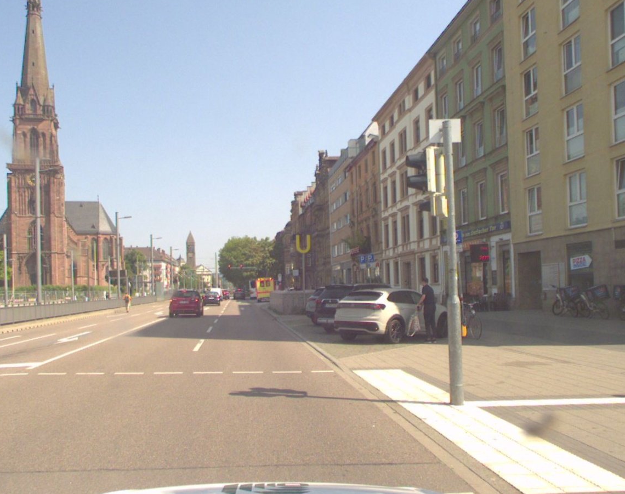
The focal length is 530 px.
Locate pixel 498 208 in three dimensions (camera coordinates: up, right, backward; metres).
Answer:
(1.91, 9.54, -29.34)

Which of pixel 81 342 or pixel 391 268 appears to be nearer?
pixel 81 342

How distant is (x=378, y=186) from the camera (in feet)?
169

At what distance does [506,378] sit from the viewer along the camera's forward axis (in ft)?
29.0

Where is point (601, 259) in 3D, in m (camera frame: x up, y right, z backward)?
(-0.55, 10.74, -21.39)

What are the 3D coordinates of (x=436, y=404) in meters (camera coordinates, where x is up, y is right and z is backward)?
(-1.95, 1.50, -6.69)

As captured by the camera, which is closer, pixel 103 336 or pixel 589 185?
pixel 103 336

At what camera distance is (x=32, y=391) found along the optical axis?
7338 mm

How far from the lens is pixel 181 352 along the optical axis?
12.4 m

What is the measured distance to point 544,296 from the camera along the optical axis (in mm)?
24771

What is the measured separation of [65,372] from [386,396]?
18.7ft

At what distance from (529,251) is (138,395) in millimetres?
23307

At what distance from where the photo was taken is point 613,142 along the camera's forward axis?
818 inches

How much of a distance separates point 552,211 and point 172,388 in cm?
2096

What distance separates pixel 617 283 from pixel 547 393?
49.7ft

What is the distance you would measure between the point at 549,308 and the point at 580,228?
13.4ft

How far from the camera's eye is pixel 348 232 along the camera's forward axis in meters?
65.3

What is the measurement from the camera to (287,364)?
33.8 ft

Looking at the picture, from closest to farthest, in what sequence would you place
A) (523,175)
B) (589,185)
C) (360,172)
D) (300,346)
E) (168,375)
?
(168,375), (300,346), (589,185), (523,175), (360,172)

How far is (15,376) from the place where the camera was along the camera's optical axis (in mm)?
8569

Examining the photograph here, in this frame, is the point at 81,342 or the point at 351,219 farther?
the point at 351,219

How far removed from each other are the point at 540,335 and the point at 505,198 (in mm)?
15031

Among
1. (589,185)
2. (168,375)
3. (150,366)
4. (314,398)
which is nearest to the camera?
(314,398)
